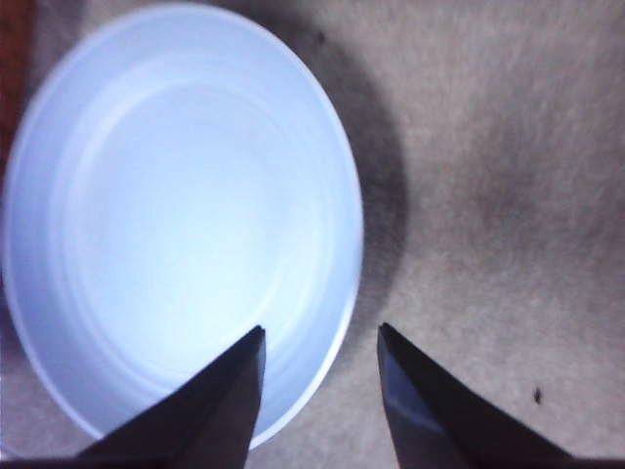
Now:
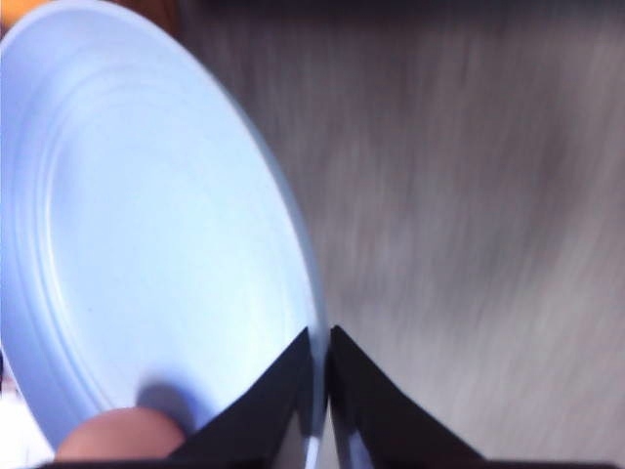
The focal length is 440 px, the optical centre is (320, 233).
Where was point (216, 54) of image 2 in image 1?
[71, 29]
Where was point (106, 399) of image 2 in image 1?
out of view
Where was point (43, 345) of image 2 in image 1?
out of view
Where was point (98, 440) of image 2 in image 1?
out of view
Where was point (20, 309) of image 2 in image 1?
out of view
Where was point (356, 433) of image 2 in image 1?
on the gripper
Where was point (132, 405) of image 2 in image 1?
out of view
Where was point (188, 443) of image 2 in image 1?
on the gripper
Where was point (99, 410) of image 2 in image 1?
out of view
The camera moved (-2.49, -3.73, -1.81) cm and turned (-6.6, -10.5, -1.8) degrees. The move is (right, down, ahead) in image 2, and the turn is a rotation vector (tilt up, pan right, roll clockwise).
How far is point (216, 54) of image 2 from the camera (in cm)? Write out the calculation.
Same point in image 1: (71, 29)
Lens distortion: small
With the camera's turn undone = (71, 29) rotated by (6.6, 10.5, 1.8) degrees = (164, -23)
Shift in y = -23 - 54 = -77 px
Pixels from centre = -23 - 233 = -256 px
Depth = (focal length × move down - pixels from centre × move ahead) / shift = (440 × (-3.73) - (-256) × (-1.81)) / (-77) = (-1641.2 - 463.36) / (-77) = -2104.56 / (-77) = 27.3 cm
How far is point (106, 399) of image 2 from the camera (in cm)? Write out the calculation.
Same point in image 1: out of view, so can't triangulate
Depth ≈ 20.5 cm
